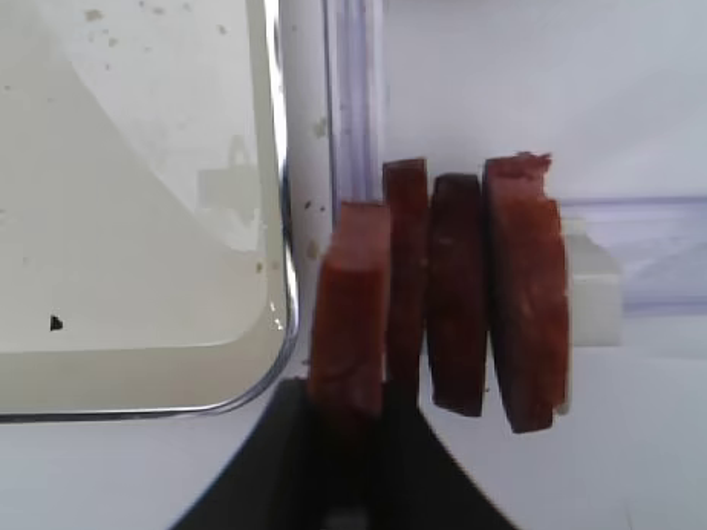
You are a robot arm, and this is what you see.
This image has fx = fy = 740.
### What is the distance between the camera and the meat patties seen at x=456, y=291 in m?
roughly 0.160 metres

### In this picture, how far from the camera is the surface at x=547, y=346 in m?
roughly 0.147 metres

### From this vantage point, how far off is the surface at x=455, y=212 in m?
roughly 0.165 metres

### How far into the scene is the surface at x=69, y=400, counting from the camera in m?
roughly 0.210 metres

